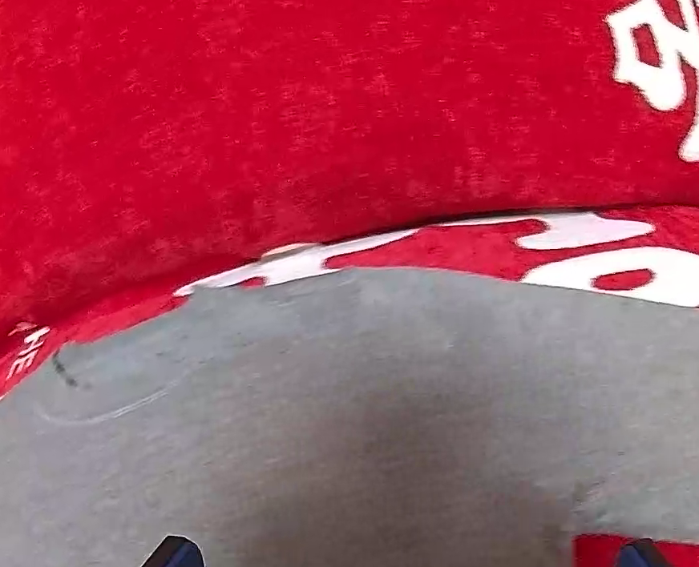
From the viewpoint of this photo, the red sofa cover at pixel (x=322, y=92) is 257 mm away.
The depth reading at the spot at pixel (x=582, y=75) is 249 mm.
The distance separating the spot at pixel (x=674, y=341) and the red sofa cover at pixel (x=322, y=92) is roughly 224 mm.
